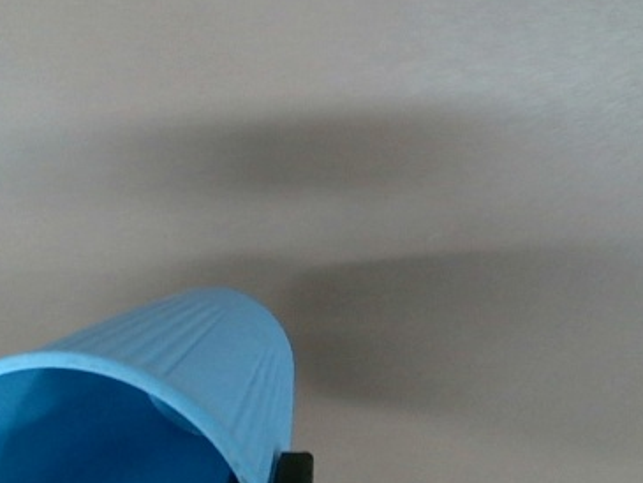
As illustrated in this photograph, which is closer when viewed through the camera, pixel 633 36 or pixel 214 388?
pixel 214 388

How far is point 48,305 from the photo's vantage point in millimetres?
304

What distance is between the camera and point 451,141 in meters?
0.260

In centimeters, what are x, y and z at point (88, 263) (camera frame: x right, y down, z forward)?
(-10.1, 1.0, 29.7)

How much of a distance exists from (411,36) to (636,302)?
132 mm

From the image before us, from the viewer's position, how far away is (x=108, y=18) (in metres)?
0.275

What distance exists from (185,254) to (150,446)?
0.306 feet

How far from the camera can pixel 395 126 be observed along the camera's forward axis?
0.263m

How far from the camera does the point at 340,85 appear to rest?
0.865ft

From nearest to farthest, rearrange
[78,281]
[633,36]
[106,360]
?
[106,360], [633,36], [78,281]

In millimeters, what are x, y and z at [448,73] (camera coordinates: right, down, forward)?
(48, -63, 256)

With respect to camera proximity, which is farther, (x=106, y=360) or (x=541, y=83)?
(x=541, y=83)

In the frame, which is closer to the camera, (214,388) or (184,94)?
(214,388)

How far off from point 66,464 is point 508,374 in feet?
0.556

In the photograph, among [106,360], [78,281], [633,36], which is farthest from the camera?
[78,281]

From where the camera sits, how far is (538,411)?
10.76 inches

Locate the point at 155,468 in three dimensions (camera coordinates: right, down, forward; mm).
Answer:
(-51, 70, 211)

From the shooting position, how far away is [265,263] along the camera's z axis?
0.282 meters

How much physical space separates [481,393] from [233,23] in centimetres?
17.8

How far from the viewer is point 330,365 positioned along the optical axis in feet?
0.936

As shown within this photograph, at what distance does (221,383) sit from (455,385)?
0.509ft

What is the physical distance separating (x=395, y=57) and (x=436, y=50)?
15 millimetres

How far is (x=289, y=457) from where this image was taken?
0.509 feet
